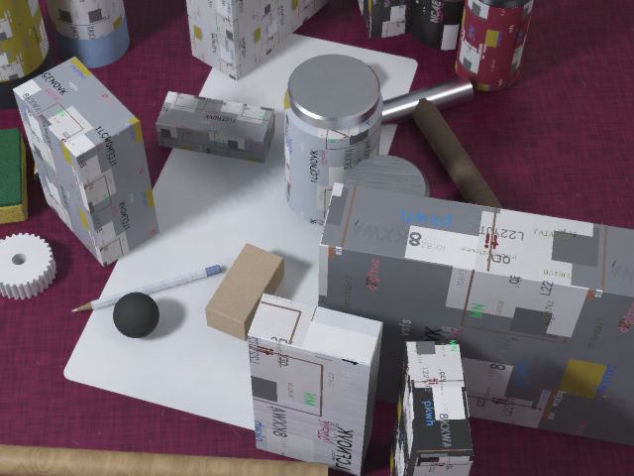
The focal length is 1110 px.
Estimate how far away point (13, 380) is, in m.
0.943
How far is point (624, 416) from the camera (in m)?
0.877
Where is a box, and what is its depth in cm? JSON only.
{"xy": [313, 382], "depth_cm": 79.1}
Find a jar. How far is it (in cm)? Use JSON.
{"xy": [328, 128], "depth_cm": 93.1}
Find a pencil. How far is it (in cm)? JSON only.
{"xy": [153, 288], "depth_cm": 99.1}
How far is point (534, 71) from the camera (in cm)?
116.6
